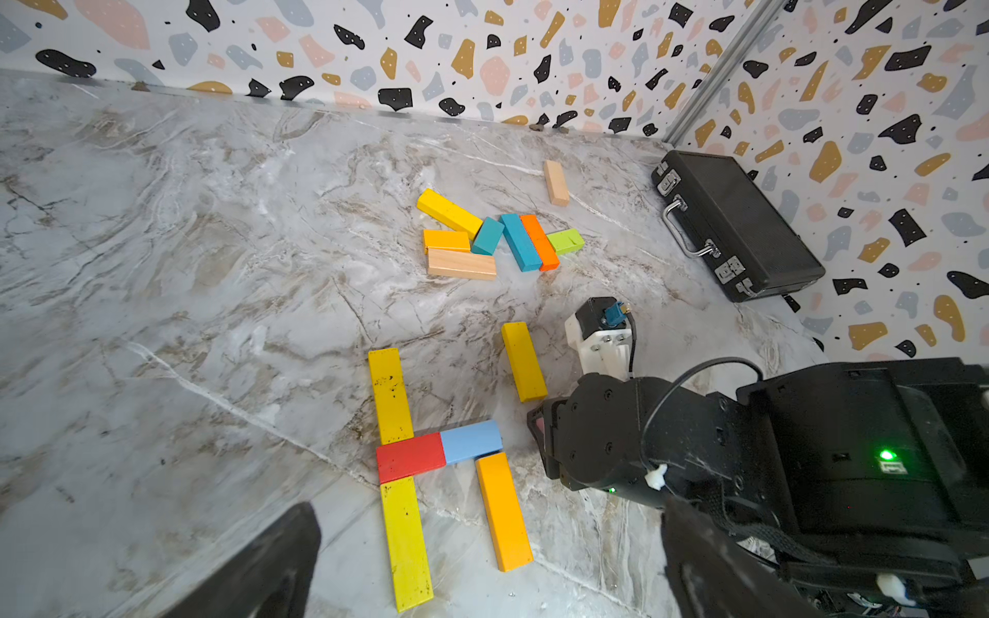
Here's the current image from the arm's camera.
What is the remaining forward travel for the fingers to reach the light blue block located at [472, 441] in meters? -> 0.192 m from the fingertips.
Estimate the distance from the fingertips to the yellow block located at [390, 395]. [meters] -> The fingertips are 0.261 m from the yellow block located at [390, 395].
Is the orange block located at [504, 511] inside 0.11 m of the manipulator's finger tips? (yes/no) -> No.
State the lateral offset of the red block located at [410, 457] with respect to the gripper tips. [meters] -> Looks like 0.071 m to the left.
How much further along its pointing direction must the tool tip go to reach the level of the red block located at [410, 457] in meters? -> Approx. 0.168 m.
